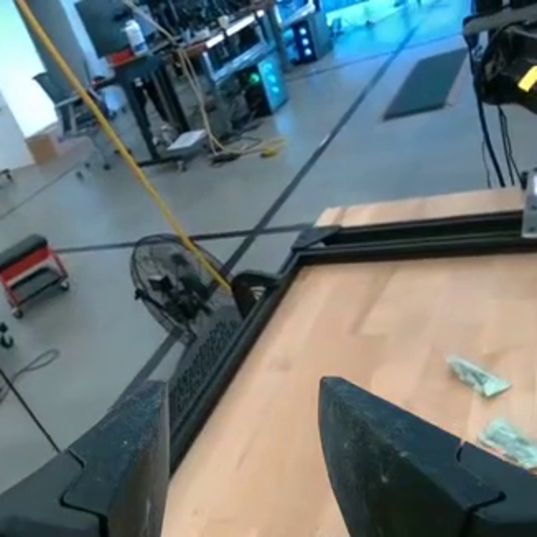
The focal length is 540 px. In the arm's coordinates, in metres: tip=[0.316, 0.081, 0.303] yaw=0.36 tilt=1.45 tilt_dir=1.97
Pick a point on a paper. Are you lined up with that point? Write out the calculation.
Paper: at (503, 437)
Where the gripper would land if it went straight down: below the image
Offset right in the image ~ 0.155 m
Offset up in the image ~ 0.242 m
Image right, in the arm's axes = (cos(yaw), sin(yaw)) = (cos(0.36), sin(0.36)) = (0.936, 0.352)
Image up, in the arm's axes = (-sin(yaw), cos(yaw)) = (-0.352, 0.936)
Move = offset right * image right + offset up * image up = 0.155 * (0.936, 0.352) + 0.242 * (-0.352, 0.936) = (0.060, 0.281) m
New position = tip + move = (0.316, 0.081) + (0.060, 0.281) = (0.376, 0.362) m
Length of the move = sqrt(0.060**2 + 0.281**2) = 0.287 m
Lined up (within 0.02 m)? 0.287 >= 0.02, so no
